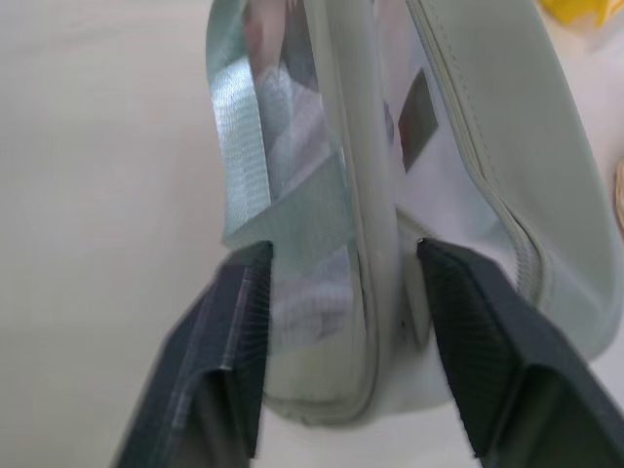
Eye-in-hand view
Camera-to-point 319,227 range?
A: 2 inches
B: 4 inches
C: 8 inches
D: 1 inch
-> B
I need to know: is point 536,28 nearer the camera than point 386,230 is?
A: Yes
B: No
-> B
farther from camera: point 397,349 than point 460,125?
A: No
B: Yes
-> A
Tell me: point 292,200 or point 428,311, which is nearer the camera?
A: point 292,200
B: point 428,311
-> B
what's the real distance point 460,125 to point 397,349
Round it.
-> 3 inches
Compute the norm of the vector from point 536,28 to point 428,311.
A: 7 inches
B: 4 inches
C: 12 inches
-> B
